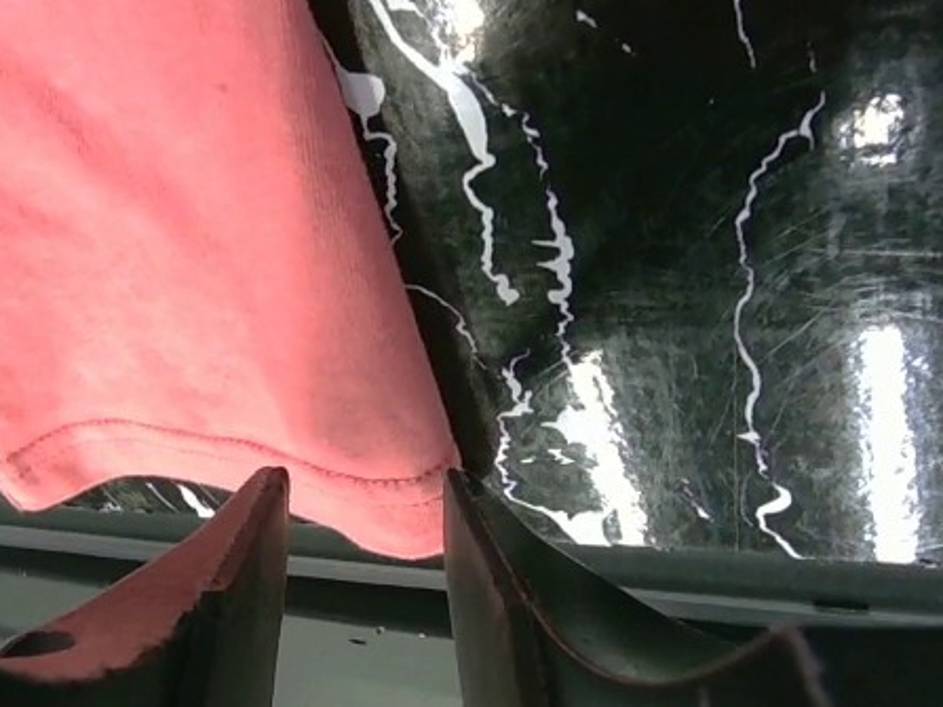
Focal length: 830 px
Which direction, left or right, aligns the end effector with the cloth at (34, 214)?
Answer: left
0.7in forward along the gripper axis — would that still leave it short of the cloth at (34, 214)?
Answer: yes
